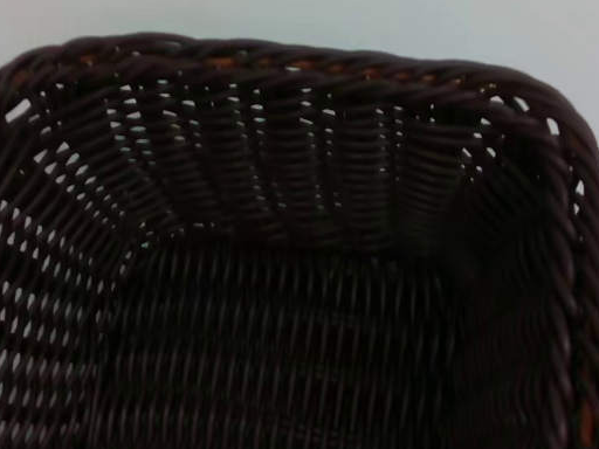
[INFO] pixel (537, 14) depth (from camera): 33.5 cm
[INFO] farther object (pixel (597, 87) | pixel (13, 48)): Pixel (13, 48)
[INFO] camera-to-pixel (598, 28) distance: 32.8 cm
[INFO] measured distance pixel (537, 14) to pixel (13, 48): 26.3 cm
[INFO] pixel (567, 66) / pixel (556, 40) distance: 1.4 cm
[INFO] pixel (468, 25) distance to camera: 33.9 cm
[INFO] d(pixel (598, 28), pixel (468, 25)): 5.8 cm
